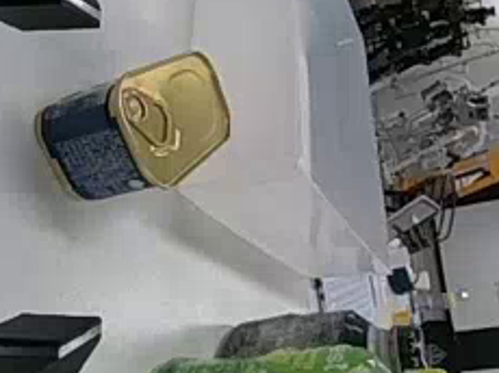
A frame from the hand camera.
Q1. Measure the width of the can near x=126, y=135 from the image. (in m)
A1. 0.049

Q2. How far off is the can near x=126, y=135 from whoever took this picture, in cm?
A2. 20.0

